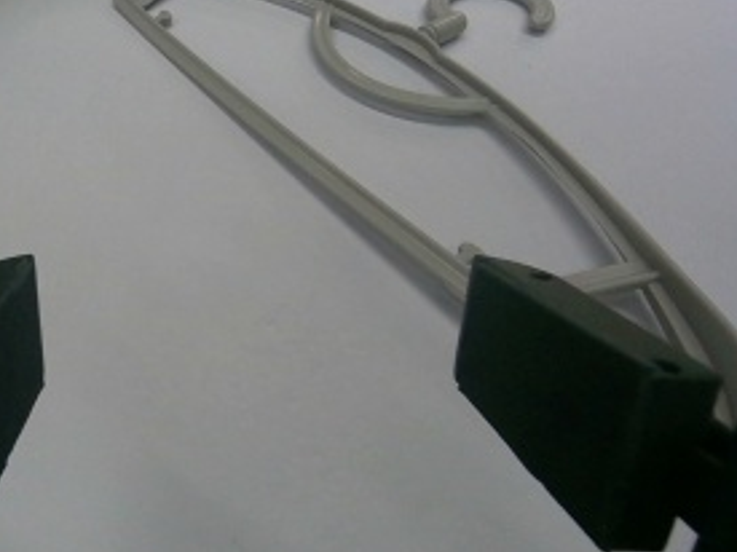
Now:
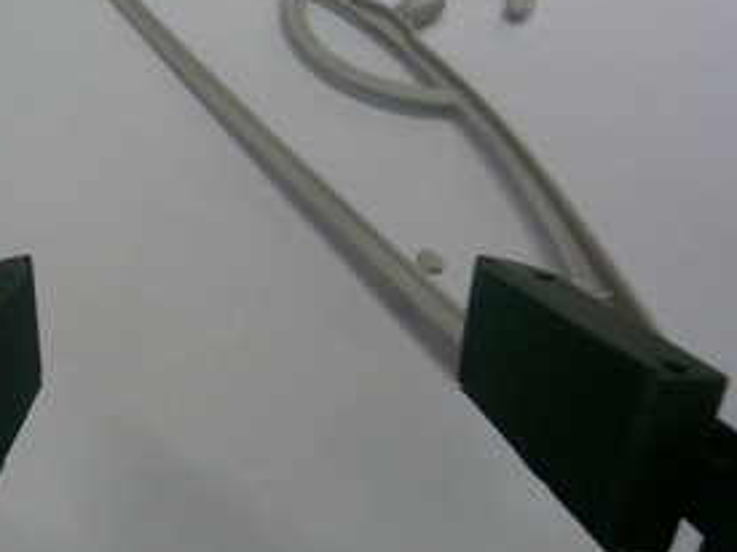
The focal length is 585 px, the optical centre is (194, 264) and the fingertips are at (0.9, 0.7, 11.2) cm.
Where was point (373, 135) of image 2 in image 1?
[405, 143]
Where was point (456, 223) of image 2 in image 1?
[494, 219]
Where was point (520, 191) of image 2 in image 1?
[556, 186]
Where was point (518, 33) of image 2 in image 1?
[541, 44]
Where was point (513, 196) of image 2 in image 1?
[548, 191]
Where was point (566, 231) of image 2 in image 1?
[607, 220]
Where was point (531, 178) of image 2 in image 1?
[566, 173]
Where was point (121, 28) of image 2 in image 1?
[161, 64]
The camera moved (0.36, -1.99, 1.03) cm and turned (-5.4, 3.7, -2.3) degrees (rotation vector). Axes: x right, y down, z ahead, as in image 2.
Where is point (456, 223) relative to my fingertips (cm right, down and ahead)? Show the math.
In image 1: (494, 219)
Lens distortion: small
Corrected for the turn = (494, 219) rotated by (5.4, -3.7, 2.3) degrees = (453, 176)
Disparity in y = 176 − 223 = -47 px
Pixels from centre = 176 − 264 = -88 px
Depth = (focal length × move down − pixels from centre × move ahead) ÷ disparity = (585 × (-1.99) − (-88) × 1.03) ÷ (-47) = (-1164.15 − (-90.64)) ÷ (-47) = -1073.51 ÷ (-47) = 22.8 cm
Right of the camera = (x − centre x) × depth ÷ focal length = (456 − 194) × 22.8 ÷ 585 = 10.2 cm
Down from the camera = (y − centre y) × depth ÷ focal length = (223 − 264) × 22.8 ÷ 585 = -1.6 cm
Offset = (right, down, depth) − fingertips = (10.2, -1.6, 22.8) − (0.9, 0.7, 11.2) = (9.3, -2.3, 11.6) cm
Between the fingers? no
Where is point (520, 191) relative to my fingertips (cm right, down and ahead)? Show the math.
In image 1: (556, 186)
Lens distortion: small
Corrected for the turn = (556, 186) rotated by (5.4, -3.7, 2.3) degrees = (515, 147)
Disparity in y = 147 − 191 = -44 px
Pixels from centre = 147 − 264 = -117 px
Depth = (focal length × move down − pixels from centre × move ahead) ÷ disparity = (585 × (-1.99) − (-117) × 1.03) ÷ (-44) = (-1164.15 − (-120.51)) ÷ (-44) = -1043.64 ÷ (-44) = 23.7 cm
Right of the camera ≈ 13.4 cm
Down from the camera ≈ -3.0 cm
Offset = (right, down, depth) − fingertips = (13.4, -3.0, 23.7) − (0.9, 0.7, 11.2) = (12.5, -3.7, 12.5) cm
Between the fingers? no
